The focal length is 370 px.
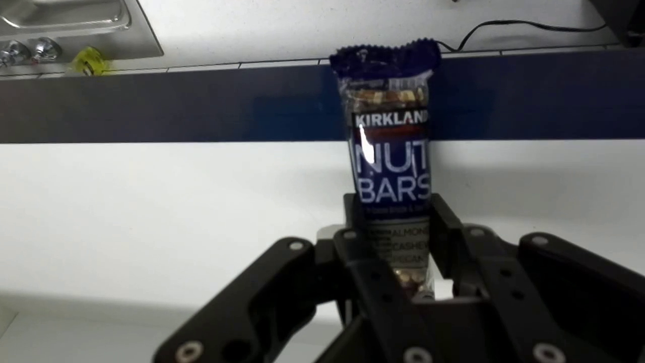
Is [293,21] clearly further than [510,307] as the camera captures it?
Yes

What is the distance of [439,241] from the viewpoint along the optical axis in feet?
0.483

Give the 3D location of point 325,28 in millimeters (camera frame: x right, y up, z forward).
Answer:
(1, 348, 842)

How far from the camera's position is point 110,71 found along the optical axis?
3.300 feet

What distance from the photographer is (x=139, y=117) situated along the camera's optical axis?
0.758 feet

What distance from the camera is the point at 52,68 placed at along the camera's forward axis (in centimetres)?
108.7

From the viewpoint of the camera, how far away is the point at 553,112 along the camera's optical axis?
0.587 ft

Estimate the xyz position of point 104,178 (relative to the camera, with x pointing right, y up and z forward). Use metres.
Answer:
(-0.148, 0.002, 0.248)

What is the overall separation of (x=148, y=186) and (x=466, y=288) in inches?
8.23

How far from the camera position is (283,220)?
246mm

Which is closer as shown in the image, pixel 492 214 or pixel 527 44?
pixel 492 214

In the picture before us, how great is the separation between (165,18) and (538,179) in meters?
0.943

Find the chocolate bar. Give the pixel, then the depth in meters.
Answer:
[391,163], 0.140 meters

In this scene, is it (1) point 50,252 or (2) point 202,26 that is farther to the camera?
(2) point 202,26

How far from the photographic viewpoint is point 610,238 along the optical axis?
21.0 centimetres

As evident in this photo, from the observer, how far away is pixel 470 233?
12.9 centimetres

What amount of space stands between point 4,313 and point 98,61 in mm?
746

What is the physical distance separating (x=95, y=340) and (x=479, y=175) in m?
0.494
